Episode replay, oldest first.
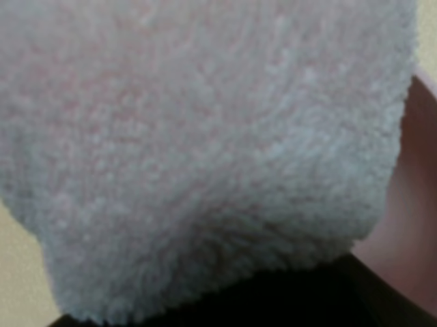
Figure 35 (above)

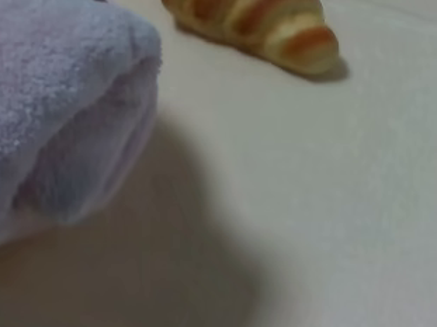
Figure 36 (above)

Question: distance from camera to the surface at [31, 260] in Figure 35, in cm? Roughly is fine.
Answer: 21

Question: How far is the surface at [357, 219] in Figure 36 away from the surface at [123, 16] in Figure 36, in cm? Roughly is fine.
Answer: 17

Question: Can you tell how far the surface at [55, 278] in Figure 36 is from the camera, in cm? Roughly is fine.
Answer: 40

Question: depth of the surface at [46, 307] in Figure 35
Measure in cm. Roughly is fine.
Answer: 21

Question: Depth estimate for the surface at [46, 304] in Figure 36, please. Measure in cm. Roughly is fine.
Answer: 39

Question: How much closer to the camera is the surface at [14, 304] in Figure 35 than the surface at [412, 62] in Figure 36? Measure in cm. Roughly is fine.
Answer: 27

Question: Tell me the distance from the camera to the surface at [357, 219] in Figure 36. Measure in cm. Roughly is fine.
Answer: 42

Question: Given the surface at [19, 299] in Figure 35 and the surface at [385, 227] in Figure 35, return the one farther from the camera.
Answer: surface at [19, 299] in Figure 35

